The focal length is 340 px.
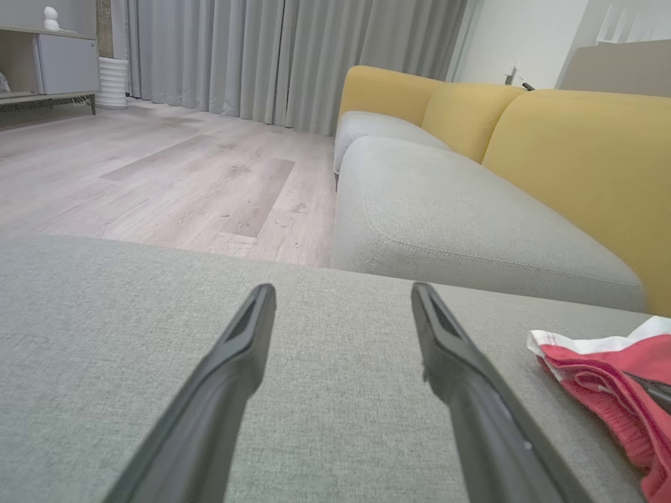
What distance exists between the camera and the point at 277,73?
3237 mm

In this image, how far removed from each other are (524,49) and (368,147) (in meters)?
1.359

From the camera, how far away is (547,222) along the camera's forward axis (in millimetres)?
735

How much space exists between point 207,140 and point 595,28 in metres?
2.187

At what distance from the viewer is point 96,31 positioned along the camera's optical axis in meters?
2.502

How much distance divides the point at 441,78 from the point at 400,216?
3208 mm

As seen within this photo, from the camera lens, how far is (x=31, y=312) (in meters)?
0.229

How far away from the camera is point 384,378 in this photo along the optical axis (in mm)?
216

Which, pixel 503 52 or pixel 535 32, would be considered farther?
pixel 503 52

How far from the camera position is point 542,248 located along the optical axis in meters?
0.600

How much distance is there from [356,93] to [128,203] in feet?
6.649

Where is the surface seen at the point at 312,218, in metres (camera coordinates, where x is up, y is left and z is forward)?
(0.139, 0.095, 1.448)

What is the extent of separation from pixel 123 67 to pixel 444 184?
283.8 centimetres

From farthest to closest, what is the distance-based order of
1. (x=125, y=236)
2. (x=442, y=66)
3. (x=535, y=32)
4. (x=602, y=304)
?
(x=442, y=66) > (x=535, y=32) > (x=125, y=236) > (x=602, y=304)

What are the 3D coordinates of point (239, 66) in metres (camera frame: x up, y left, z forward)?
(1.709, 0.883, 3.207)

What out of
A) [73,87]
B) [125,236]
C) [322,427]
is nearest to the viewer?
[322,427]

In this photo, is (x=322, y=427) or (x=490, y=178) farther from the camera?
(x=490, y=178)

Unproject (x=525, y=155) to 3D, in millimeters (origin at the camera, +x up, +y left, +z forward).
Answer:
(334, -661, 1181)

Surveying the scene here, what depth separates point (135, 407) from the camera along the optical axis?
0.568 ft

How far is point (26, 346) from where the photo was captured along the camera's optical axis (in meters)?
0.201

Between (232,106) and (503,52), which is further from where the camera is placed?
(232,106)

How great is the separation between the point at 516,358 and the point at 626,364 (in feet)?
0.229

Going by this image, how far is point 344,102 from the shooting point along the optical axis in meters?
2.818
